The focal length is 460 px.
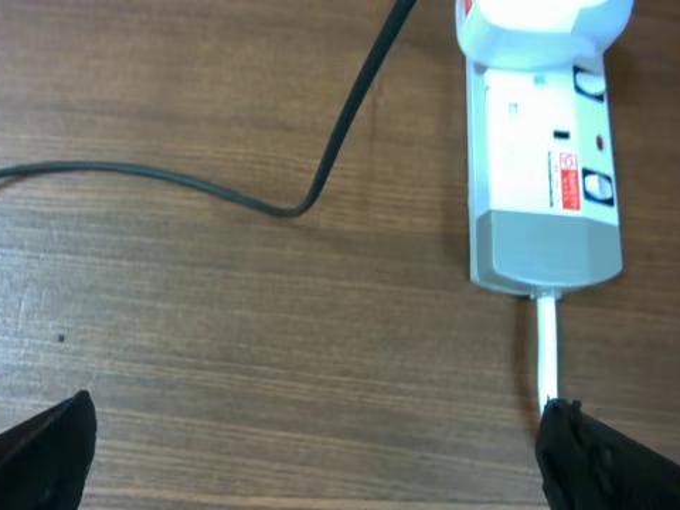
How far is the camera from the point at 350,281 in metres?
0.213

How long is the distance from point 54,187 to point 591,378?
26.5 cm

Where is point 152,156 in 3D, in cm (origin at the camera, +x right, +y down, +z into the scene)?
(-9.1, -4.7, 21.7)

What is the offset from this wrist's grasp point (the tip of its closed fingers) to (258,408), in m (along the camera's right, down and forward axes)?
(-0.030, 0.031, 0.101)

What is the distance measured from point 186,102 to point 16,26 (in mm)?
98

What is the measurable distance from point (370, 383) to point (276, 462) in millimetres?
52

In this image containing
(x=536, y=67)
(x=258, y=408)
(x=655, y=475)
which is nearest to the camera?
(x=655, y=475)

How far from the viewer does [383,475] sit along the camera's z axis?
19.5 cm

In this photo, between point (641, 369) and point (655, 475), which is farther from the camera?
point (641, 369)

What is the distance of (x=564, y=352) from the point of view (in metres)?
0.217

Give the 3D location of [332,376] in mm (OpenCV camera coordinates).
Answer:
(-4, 53, 202)

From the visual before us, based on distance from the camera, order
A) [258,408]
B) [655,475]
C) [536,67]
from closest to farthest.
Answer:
[655,475] → [258,408] → [536,67]

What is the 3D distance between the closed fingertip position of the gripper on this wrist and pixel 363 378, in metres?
0.112

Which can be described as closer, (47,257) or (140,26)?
(47,257)

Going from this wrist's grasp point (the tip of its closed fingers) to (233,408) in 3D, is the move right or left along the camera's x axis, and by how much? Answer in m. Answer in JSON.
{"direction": "left", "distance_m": 0.041}

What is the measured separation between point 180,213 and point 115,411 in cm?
9.1

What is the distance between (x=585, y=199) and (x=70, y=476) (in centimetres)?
21.4

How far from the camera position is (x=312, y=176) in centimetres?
22.3

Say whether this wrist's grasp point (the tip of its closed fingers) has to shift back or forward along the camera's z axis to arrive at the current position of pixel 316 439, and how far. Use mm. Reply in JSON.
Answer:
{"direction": "forward", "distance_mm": 101}

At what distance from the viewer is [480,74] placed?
224mm

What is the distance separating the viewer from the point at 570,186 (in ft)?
0.685

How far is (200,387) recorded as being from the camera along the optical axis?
195mm

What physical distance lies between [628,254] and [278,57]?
202 millimetres

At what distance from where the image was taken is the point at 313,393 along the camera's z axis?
200 mm

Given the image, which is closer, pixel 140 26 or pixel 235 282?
pixel 235 282

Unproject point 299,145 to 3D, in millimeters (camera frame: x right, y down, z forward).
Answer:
(-20, -54, 226)

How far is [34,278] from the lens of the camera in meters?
0.197
